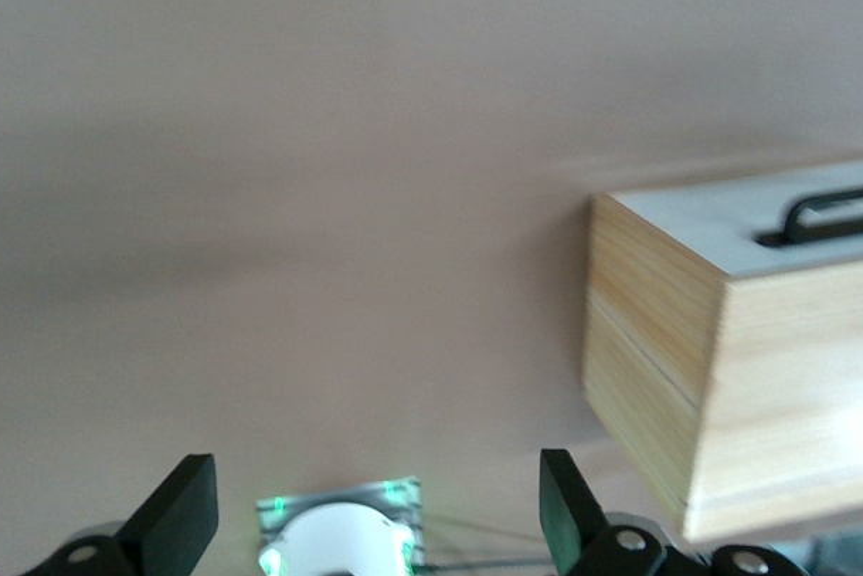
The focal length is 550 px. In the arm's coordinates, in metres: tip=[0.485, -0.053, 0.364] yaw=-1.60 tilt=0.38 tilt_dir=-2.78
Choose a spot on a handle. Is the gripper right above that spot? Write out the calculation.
Handle: pixel (797, 233)
Going straight down, the gripper lands at: (340, 152)
Gap right in the picture: about 0.335 m
Gap up in the picture: about -0.040 m
Picture right, in the arm's axes = (cos(yaw), sin(yaw)) = (cos(-1.60), sin(-1.60)) = (-0.029, -1.000)
Picture up, in the arm's axes = (-sin(yaw), cos(yaw)) = (1.000, -0.029)
Move = gap right * picture right + gap up * picture up = 0.335 * (-0.029, -1.000) + (-0.040) * (1.000, -0.029) = (-0.050, -0.334) m
Target = tip + move = (0.485, -0.053) + (-0.050, -0.334) = (0.435, -0.387) m
Distance to move = sqrt((-0.050)^2 + (-0.334)^2) = 0.338 m
Lined up (within 0.02 m)? 0.338 >= 0.02, so no
